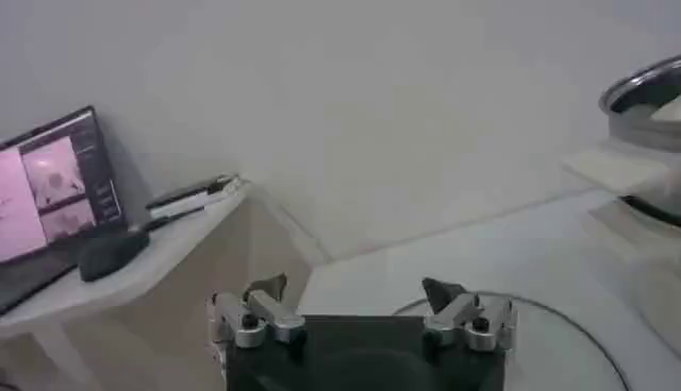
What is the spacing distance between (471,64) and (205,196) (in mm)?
505

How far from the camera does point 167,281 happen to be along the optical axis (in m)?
0.819

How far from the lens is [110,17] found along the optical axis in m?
0.649

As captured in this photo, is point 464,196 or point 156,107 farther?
point 156,107

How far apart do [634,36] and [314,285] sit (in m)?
0.645

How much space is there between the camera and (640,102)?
0.328 meters

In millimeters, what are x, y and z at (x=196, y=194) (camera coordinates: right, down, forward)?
(-258, -2, 638)

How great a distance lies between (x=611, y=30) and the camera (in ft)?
1.689

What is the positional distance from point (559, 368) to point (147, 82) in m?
0.779

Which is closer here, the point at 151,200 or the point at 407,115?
the point at 407,115

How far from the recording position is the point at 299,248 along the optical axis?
0.729 m

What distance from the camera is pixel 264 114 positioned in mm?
654

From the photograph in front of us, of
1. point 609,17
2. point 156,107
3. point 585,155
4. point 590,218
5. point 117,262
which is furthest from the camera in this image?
point 156,107

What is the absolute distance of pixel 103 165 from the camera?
697 mm

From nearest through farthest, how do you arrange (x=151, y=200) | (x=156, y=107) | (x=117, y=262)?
(x=117, y=262)
(x=156, y=107)
(x=151, y=200)

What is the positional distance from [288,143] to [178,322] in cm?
54.2

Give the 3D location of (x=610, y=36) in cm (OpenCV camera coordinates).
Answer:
(40.4, -23.7, 51.8)

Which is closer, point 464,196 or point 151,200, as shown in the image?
point 464,196

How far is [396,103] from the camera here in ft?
1.982

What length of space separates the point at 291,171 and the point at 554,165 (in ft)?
1.534

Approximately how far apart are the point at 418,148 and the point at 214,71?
0.399 metres

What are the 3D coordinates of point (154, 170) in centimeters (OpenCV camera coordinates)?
(-38.7, -5.4, 73.7)

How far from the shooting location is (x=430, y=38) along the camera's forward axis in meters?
0.561
